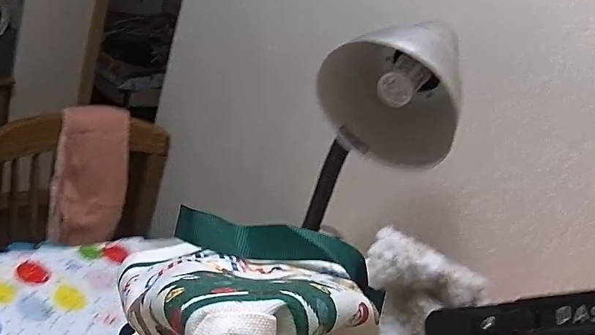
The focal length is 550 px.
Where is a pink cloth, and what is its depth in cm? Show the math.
Pixel: (87, 192)
Edges: (53, 172), (127, 178)
Span in the image = sqrt((127 - 53)^2 + (178 - 172)^2) = 74 px
True span: about 16.1 cm
Depth = focal length * true span / span in the image = 550 * 16.1 / 74 = 119.7 cm
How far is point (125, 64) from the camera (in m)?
3.389
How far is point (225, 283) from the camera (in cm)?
15.5
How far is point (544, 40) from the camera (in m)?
0.610
